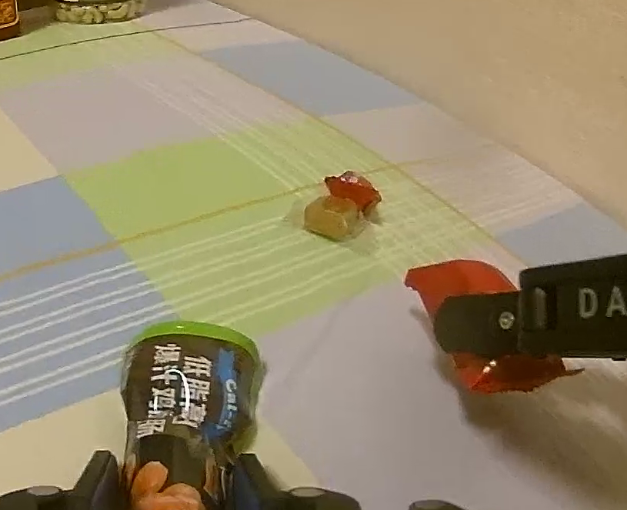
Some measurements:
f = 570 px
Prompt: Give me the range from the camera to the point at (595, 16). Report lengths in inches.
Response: 12.8

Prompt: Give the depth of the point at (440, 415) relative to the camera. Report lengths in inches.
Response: 7.9

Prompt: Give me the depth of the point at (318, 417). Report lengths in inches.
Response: 7.4

